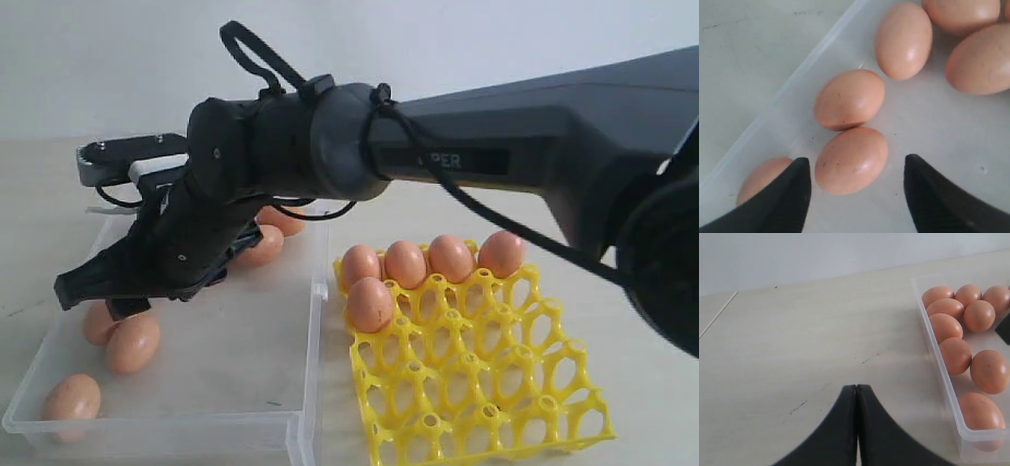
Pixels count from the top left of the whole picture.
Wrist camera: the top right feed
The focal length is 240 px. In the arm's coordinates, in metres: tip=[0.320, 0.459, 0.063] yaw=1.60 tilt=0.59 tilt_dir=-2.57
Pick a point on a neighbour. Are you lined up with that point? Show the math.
Neighbour: at (850, 99)
Where the gripper would land: (870, 168)
Gap right in the picture ≈ -0.016 m
Gap up in the picture ≈ 0.044 m
Picture right, in the arm's axes = (cos(yaw), sin(yaw)) = (cos(1.60), sin(1.60)) = (-0.029, 1.000)
Picture up, in the arm's axes = (-sin(yaw), cos(yaw)) = (-1.000, -0.029)
Move = gap right × picture right + gap up × picture up = -0.016 × (-0.029, 1.000) + 0.044 × (-1.000, -0.029) = (-0.044, -0.017) m
Target = tip + move = (0.320, 0.459) + (-0.044, -0.017) = (0.276, 0.442) m
Distance to move = √((-0.044)² + (-0.017)²) = 0.047 m
Lined up (within 0.02 m)? 0.047 ≥ 0.02, so no
